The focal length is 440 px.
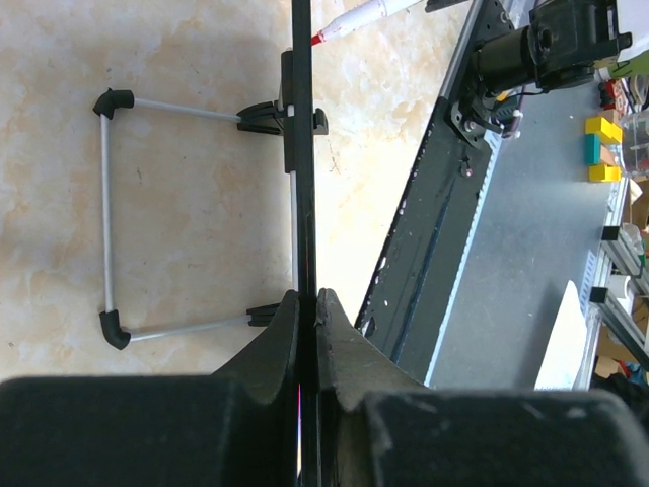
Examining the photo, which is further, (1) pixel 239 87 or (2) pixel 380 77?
(2) pixel 380 77

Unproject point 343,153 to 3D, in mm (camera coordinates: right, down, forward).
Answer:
(17, -81, 398)

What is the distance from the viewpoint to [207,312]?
1.016 ft

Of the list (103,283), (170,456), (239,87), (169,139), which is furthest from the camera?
(239,87)

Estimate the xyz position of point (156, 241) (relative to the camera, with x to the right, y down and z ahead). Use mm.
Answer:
(-111, -1, 286)

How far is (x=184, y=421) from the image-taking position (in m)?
0.031

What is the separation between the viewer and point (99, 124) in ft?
0.860

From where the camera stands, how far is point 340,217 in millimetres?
396

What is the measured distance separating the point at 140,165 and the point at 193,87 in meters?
0.068

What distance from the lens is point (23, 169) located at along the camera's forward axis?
0.777 ft

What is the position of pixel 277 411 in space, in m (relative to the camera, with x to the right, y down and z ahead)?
(-0.005, 0.016, 0.042)

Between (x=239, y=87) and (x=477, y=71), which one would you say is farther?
(x=477, y=71)

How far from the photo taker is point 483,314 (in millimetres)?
551

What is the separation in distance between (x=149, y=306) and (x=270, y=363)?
226mm

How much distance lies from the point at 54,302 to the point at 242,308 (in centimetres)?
12.6

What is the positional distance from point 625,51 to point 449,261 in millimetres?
258

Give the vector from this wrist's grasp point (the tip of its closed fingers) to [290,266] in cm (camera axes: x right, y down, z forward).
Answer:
(-2.4, -0.1, 20.9)

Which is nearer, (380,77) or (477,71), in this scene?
(380,77)

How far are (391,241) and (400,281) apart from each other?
4.2cm

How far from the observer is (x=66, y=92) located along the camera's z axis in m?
0.250

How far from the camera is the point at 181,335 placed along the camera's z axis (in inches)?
11.74

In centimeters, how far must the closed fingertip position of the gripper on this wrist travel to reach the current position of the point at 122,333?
17.6

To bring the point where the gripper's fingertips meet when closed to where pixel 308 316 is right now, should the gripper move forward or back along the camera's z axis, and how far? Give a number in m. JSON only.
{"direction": "back", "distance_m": 0.029}

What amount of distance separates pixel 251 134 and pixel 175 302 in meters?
0.137

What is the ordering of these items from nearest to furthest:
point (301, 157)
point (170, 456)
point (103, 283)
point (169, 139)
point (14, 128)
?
point (170, 456), point (301, 157), point (14, 128), point (103, 283), point (169, 139)

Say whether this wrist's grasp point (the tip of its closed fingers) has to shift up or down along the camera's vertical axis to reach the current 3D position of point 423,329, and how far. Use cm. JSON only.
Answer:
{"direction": "down", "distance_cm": 7.2}

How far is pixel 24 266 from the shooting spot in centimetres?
23.8
